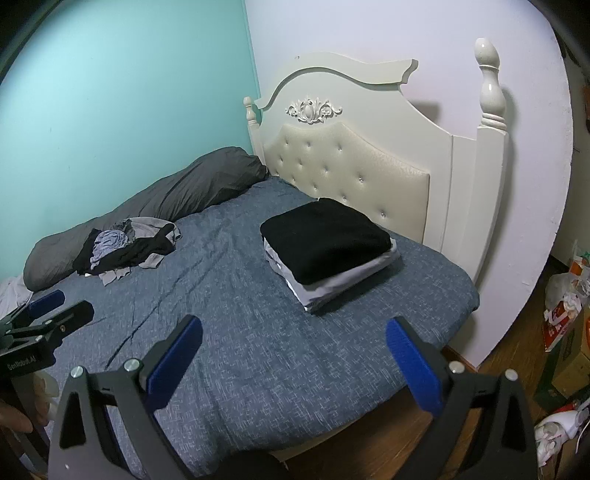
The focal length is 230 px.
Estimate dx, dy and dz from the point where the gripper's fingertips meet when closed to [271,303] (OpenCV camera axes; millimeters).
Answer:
(-58, 89, 417)

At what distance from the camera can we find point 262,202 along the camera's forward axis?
1.087m

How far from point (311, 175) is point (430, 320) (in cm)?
77.9

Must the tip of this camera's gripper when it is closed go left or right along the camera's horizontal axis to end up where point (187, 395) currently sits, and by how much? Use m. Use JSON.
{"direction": "left", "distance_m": 0.214}

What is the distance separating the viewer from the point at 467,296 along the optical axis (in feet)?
1.308

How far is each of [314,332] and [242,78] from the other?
1.563 m

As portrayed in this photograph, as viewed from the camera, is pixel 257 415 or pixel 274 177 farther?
pixel 274 177

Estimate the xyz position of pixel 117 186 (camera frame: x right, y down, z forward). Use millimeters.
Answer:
(-1133, -427, 1078)

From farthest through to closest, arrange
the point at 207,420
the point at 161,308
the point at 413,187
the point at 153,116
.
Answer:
the point at 153,116
the point at 161,308
the point at 413,187
the point at 207,420

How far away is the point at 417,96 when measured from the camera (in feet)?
1.511

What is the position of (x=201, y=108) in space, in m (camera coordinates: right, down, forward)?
(-0.595, -0.924, 1.148)

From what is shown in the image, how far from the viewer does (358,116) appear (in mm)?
588

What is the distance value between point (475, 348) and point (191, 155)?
1795mm

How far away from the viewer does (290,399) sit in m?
0.329

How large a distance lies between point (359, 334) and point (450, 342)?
2.051 feet

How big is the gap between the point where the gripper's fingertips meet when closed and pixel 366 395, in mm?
301

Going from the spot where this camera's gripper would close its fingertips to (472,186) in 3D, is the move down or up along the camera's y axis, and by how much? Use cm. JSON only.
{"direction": "up", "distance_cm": 18.7}

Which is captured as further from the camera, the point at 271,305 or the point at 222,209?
the point at 222,209

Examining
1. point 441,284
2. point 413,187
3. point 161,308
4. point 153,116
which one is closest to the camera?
point 441,284

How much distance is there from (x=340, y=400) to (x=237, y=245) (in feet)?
2.112

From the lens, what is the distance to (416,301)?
1.408ft

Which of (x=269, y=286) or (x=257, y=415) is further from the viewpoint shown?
(x=269, y=286)

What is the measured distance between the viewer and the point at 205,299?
2.015 ft

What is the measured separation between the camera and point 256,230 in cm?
88.2

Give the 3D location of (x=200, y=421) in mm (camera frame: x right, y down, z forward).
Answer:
(-171, 306, 300)

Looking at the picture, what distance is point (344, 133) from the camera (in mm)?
674

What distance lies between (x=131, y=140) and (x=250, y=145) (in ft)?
2.701
